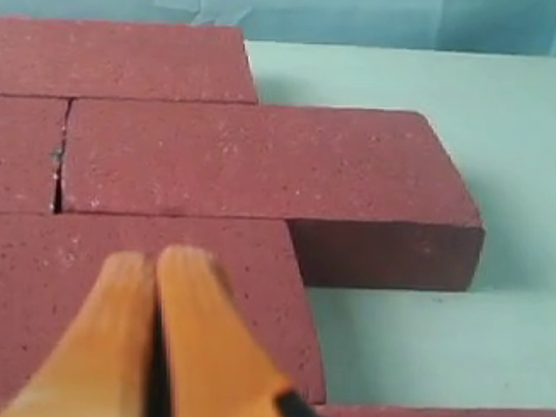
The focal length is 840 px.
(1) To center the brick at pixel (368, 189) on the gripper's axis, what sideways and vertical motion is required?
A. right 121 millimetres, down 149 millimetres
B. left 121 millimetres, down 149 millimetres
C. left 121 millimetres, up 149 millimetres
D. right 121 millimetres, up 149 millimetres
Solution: A
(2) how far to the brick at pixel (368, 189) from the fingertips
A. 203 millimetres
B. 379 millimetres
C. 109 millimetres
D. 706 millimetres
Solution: B
